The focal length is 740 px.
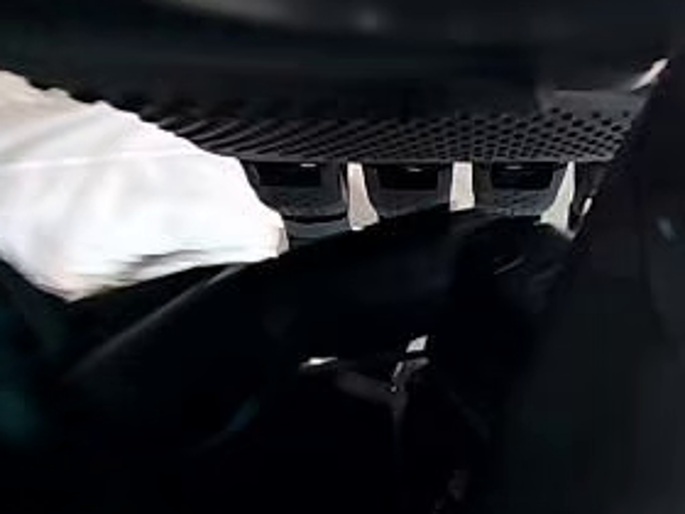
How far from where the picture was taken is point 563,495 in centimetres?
5.7

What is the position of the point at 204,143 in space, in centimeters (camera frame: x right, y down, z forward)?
(-1.6, -1.3, 9.3)

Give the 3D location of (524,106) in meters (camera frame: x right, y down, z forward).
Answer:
(0.018, -0.015, 0.071)

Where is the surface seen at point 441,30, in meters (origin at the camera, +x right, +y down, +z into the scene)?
(0.007, -0.017, 0.056)

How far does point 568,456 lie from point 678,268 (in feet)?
0.058

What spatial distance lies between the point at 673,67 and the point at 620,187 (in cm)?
1.0

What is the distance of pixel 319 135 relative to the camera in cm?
8.7

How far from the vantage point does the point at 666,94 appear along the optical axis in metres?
0.057

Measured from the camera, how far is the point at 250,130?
8.8 centimetres

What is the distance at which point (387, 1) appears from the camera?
54 mm

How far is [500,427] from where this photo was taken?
66 mm

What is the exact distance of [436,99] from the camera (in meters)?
0.070

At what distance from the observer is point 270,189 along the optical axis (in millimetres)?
129

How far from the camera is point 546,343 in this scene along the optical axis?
0.061 metres
